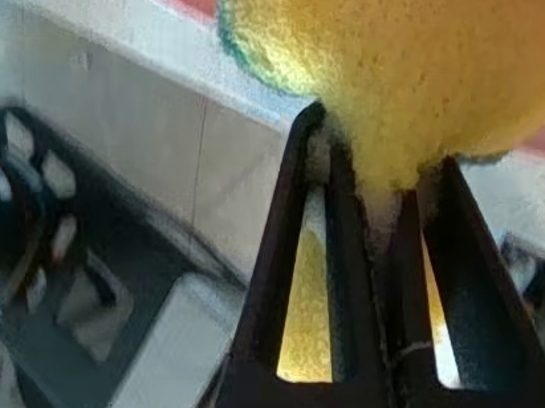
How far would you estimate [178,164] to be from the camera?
184.3cm

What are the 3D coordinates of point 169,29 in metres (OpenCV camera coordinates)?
(-0.055, -0.094, 0.455)

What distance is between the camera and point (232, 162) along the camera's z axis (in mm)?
1739

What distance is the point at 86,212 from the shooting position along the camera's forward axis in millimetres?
587

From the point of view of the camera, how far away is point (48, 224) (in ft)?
1.93

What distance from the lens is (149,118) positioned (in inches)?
73.63

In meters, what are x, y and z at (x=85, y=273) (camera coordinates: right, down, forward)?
(-0.127, 0.046, 0.586)

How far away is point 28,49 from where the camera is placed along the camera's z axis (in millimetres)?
2101

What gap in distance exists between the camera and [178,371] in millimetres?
531

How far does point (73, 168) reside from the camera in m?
0.60

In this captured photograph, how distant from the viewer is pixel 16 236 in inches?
22.79
